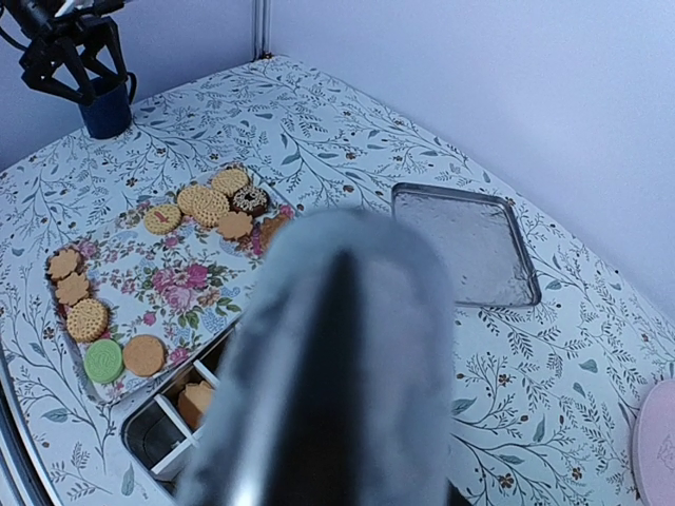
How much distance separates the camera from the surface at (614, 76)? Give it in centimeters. 33.6 cm.
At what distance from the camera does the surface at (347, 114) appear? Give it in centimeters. 60.0 cm.
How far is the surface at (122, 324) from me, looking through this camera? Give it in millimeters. 312 mm.
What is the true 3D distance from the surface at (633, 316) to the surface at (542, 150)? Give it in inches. 11.3 in.
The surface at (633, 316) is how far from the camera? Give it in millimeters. 397 mm.
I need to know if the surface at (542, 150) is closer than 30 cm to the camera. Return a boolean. False
